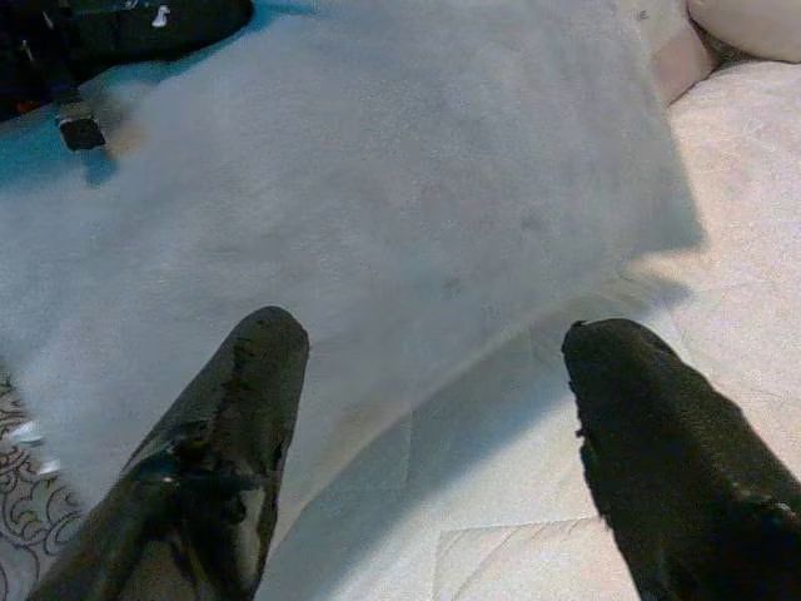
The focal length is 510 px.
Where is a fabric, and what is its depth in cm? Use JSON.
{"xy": [409, 174], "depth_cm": 22.1}
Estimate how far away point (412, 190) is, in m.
0.222
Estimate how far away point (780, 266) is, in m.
0.402
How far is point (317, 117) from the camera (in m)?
0.207
